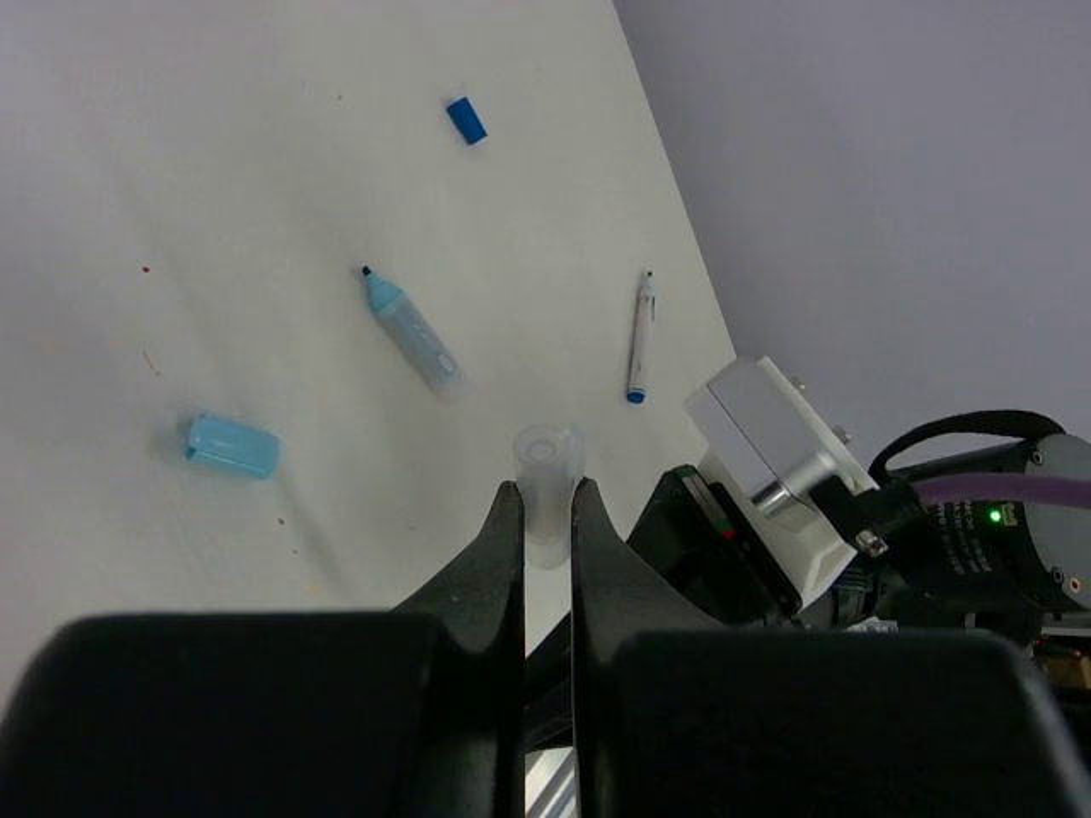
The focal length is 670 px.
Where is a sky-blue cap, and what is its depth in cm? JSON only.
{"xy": [232, 445], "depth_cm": 31.5}
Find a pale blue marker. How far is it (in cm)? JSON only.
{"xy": [411, 329], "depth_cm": 41.1}
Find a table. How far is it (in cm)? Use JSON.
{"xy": [205, 205], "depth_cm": 33.8}
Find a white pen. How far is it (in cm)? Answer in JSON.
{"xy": [640, 336], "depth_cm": 61.4}
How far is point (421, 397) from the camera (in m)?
0.42
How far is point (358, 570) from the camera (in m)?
0.37
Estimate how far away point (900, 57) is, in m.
0.63
